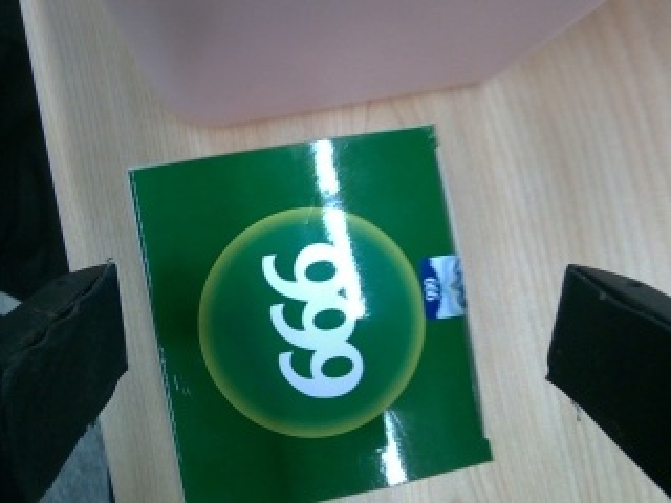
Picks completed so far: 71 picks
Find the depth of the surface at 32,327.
62 millimeters

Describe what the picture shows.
A shiny green box with a round logo and white digits lies between two black gripper fingers, with a pale pink object above it, on a light wood-grain surface.

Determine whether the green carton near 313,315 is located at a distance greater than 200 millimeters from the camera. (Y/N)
N

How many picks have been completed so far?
71 picks have been completed so far.

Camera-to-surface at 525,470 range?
200 millimeters

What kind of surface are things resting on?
A light wood-grain tabletop

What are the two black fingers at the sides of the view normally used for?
Gripping and holding objects

